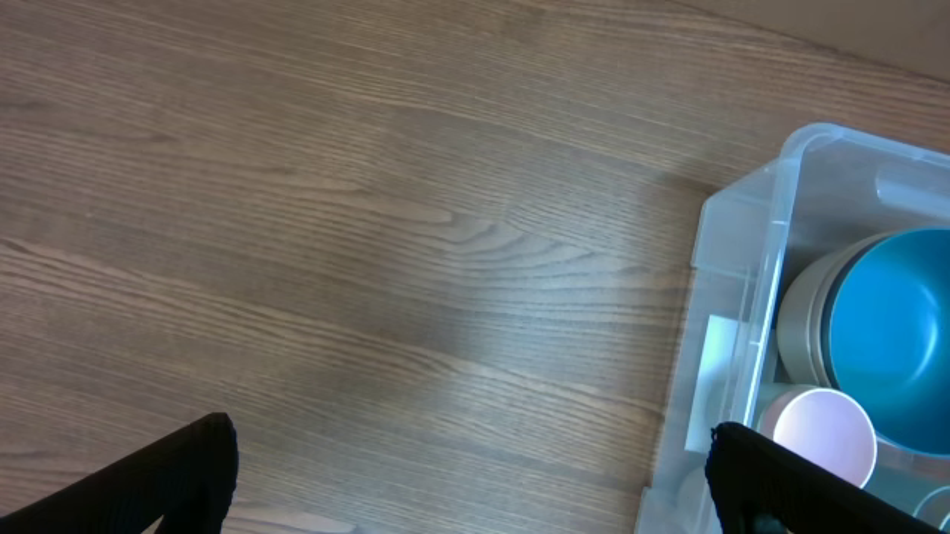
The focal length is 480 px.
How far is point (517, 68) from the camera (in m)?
0.446
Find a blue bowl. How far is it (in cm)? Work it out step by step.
Location: (885, 328)
Endpoints: (886, 239), (886, 438)
Apparent size = 438 - 239 = 199 px
Actual size ≈ 16.0 cm
Depth = focal length * actual size / apparent size = 480 * 16.0 / 199 = 38.6 cm
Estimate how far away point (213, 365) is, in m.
0.414
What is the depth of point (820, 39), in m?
0.468
